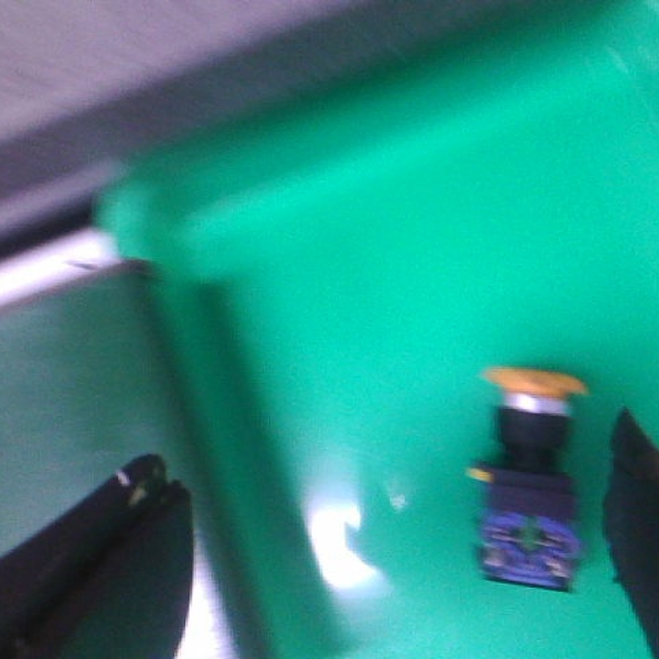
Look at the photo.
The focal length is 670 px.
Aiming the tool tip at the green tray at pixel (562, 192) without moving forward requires 2.9 inches right and 0.7 inches up.
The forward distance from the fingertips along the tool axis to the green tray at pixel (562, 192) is 7.7 inches.
